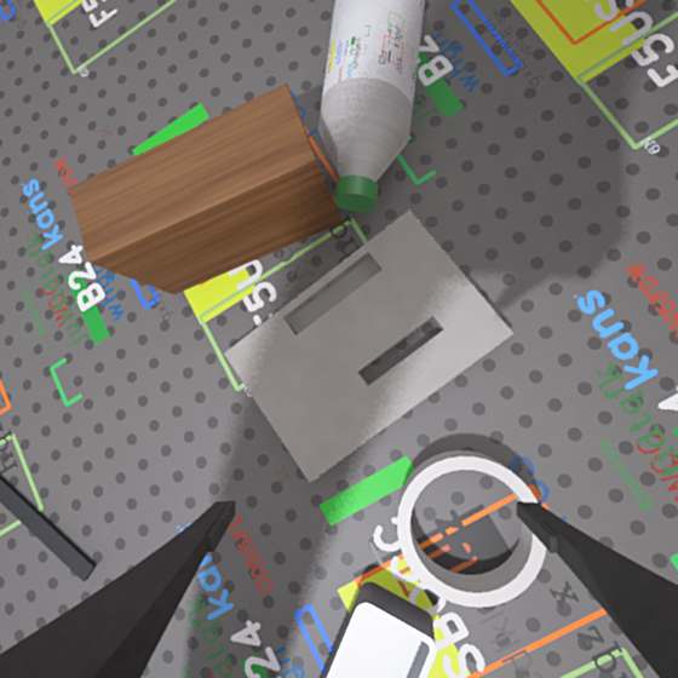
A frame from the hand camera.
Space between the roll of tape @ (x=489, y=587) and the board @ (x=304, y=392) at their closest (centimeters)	4 cm
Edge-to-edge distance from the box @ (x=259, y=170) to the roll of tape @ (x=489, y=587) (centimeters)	19 cm
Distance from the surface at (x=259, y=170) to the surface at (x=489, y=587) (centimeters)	29 cm
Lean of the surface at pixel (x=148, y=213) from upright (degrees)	90°
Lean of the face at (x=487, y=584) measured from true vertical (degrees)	0°
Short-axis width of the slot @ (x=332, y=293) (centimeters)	2 cm
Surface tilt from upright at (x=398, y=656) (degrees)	90°
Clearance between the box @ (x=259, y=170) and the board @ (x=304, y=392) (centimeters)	3 cm
